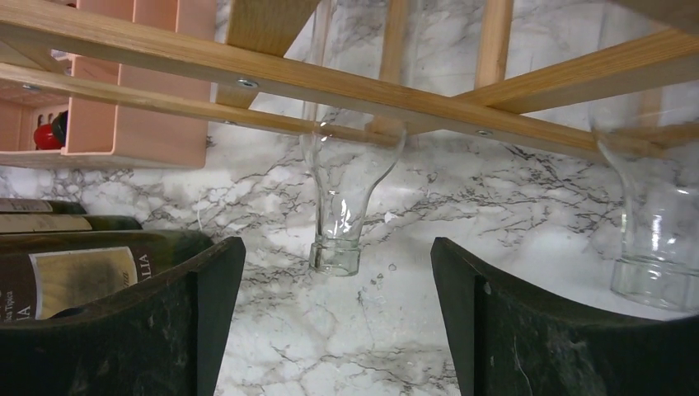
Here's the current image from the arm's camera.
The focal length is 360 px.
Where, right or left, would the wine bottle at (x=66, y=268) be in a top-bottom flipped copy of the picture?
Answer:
left
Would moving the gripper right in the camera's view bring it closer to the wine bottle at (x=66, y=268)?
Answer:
no
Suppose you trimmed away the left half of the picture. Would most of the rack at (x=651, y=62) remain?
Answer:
yes
